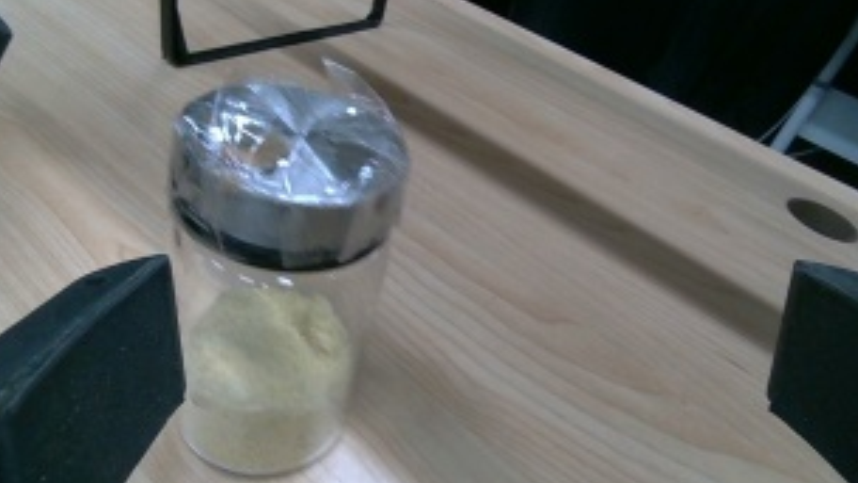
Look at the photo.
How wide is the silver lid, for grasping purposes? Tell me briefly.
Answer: Maybe 5.0cm.
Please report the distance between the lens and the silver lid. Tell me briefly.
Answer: Roughly 13.3cm from the viewpoint.
